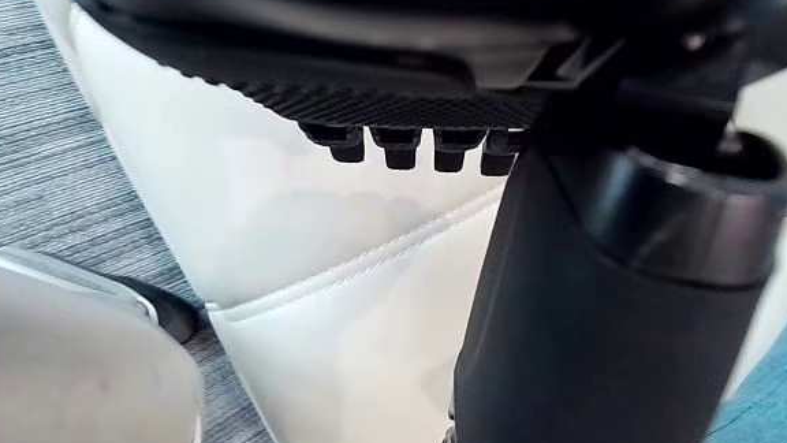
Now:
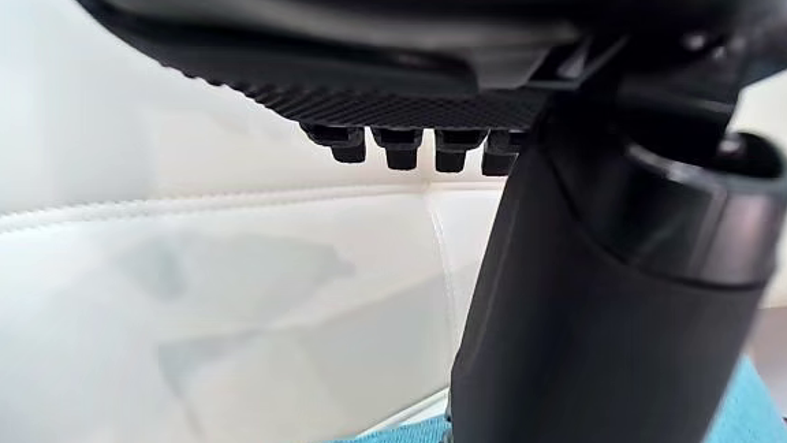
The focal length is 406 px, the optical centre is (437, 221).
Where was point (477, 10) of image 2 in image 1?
on the gripper
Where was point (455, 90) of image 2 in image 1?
on the gripper
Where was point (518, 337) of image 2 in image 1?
on the gripper
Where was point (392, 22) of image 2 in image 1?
on the gripper
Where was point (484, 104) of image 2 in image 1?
on the gripper
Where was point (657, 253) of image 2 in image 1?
on the gripper
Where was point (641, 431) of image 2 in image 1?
on the gripper
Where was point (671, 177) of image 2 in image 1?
on the gripper
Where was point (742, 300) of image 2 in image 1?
on the gripper
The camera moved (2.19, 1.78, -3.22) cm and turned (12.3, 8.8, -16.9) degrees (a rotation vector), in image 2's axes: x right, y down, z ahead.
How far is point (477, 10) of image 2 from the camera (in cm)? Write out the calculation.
In image 1: it moves with the camera, so can't triangulate
Depth by eye ≈ 4.8 cm
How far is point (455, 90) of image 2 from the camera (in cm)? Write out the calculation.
In image 1: it moves with the camera, so can't triangulate
Depth by eye ≈ 6.1 cm
